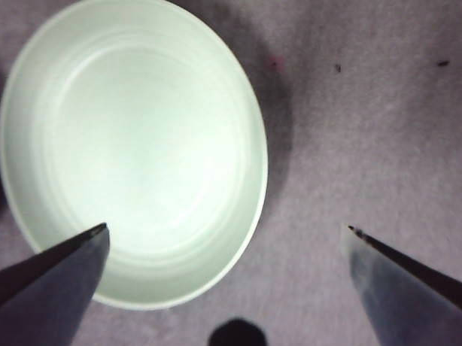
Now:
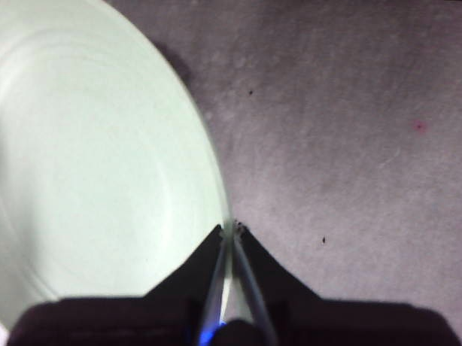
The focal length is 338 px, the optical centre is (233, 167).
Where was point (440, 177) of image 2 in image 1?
[314, 129]
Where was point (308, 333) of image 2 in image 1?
on the gripper
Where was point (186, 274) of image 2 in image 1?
on the gripper
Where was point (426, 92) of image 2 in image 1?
[271, 14]
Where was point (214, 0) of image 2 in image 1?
out of view
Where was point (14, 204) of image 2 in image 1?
out of view
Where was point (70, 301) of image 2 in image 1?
on the gripper
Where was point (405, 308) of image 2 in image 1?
on the gripper
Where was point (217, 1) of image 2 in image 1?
out of view
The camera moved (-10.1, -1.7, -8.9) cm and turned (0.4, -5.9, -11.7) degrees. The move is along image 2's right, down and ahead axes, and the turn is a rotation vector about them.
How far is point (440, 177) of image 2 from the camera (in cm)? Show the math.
Match in image 1: (314, 129)
Lens distortion: small
Corrected for the turn = (314, 129) rotated by (-0.4, 5.9, 11.7) degrees = (358, 152)
Parallax in x = 358 - 440 = -82 px
Pixels from centre = 358 - 233 = 125 px
Depth = (focal length × move right - pixels from centre × move ahead) / parallax = (338 × (-10.1) - 125 × (-8.9)) / (-82) = (-3413.8 - (-1112.5)) / (-82) = -2301.3 / (-82) = 28.1 cm
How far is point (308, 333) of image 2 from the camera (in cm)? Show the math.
Match in image 1: it moves with the camera, so can't triangulate
Depth by eye ≈ 5.4 cm
